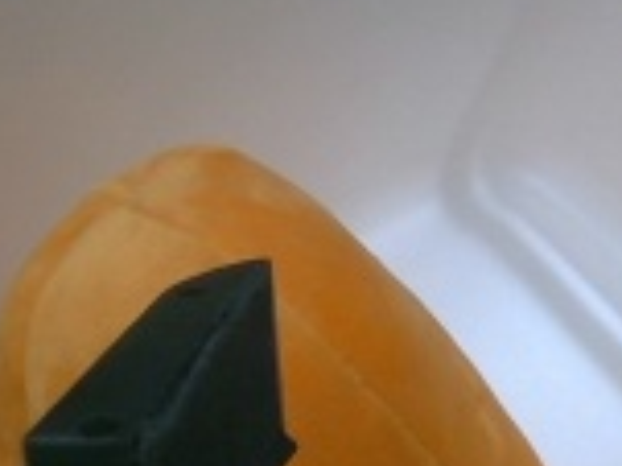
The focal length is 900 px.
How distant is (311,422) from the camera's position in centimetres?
14.0

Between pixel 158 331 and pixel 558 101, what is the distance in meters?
0.270

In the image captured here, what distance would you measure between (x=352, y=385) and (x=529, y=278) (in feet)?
0.662

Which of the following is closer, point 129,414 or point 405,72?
point 129,414

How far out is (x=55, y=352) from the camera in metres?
0.153

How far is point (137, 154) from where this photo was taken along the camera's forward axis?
25.4 centimetres

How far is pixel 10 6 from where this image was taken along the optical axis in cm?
20.6

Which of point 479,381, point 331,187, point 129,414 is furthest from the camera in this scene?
point 331,187

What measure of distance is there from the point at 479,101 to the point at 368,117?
5.1cm

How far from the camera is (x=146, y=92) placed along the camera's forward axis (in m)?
0.243

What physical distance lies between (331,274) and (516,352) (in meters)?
0.174

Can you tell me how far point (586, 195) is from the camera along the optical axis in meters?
0.336

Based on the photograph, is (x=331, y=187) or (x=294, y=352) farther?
(x=331, y=187)

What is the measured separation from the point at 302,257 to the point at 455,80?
0.186m

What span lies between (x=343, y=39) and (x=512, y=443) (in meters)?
0.148

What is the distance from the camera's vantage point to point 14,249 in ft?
0.803

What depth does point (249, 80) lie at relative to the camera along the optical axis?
264 millimetres

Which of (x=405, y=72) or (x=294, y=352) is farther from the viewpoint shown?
(x=405, y=72)

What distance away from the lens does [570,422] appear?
0.293 m

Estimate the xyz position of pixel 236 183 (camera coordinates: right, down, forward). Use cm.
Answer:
(-1.2, -0.9, 16.6)

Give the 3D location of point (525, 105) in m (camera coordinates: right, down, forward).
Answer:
(0.082, -0.049, 0.333)

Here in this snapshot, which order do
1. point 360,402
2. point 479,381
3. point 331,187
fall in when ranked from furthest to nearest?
point 331,187 > point 479,381 > point 360,402

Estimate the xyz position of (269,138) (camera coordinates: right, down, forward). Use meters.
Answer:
(-0.011, -0.029, 0.285)
